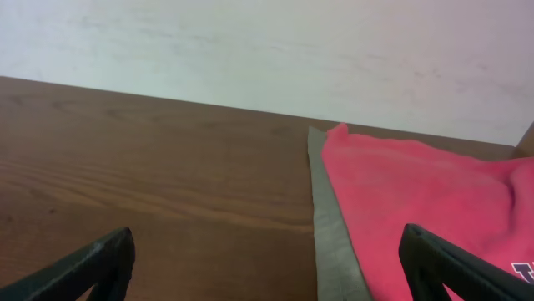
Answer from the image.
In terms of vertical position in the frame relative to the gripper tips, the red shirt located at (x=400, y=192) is further up.
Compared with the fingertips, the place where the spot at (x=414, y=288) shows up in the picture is lower.
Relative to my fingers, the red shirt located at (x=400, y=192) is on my right.
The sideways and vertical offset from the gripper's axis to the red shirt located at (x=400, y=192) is 7.1 in to the right and 5.1 in down.
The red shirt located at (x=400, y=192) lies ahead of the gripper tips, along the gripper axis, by 9.1 in.
